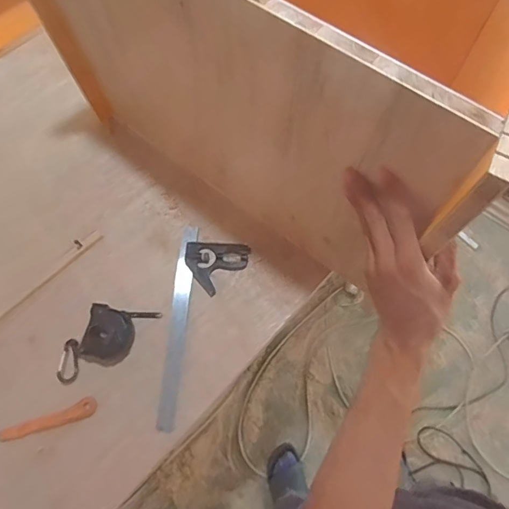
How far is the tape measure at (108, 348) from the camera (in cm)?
63.8
